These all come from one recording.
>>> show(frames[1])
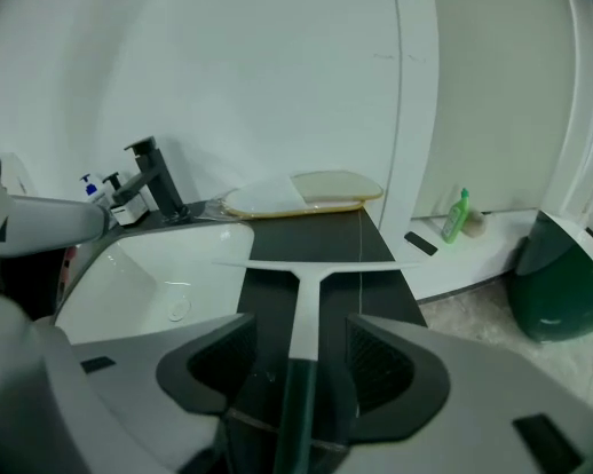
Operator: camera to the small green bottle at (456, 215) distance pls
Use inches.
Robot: around 21.6 inches
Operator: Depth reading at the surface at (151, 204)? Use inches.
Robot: around 15.4 inches
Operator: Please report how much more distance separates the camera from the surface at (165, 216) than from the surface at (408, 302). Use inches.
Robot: around 7.2 inches
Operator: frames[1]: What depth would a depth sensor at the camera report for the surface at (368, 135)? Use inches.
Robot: around 11.9 inches
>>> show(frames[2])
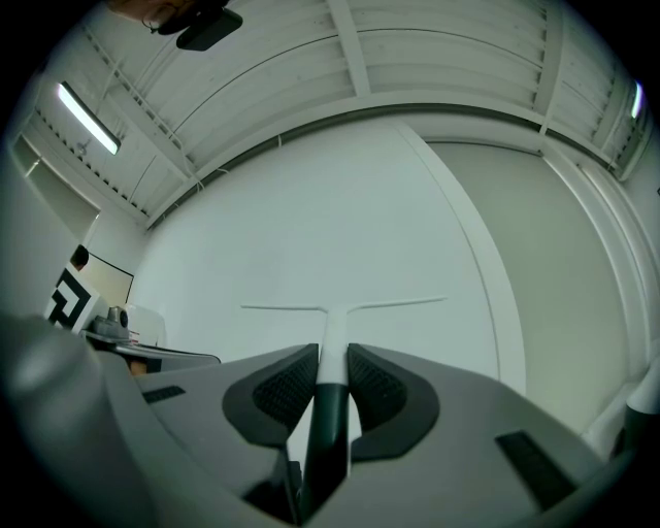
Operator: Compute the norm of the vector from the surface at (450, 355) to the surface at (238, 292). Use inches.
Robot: around 25.4 inches
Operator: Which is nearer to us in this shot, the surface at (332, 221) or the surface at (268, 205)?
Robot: the surface at (332, 221)
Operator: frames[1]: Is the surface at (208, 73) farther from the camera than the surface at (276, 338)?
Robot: yes
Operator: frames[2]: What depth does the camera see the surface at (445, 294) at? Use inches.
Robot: around 12.7 inches
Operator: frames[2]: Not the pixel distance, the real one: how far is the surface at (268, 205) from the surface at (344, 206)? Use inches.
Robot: around 15.2 inches
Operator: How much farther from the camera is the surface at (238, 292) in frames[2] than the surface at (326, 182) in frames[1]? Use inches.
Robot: 7.4 inches
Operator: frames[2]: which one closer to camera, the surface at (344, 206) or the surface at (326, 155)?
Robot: the surface at (344, 206)
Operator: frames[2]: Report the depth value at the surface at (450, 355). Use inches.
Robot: around 10.3 inches
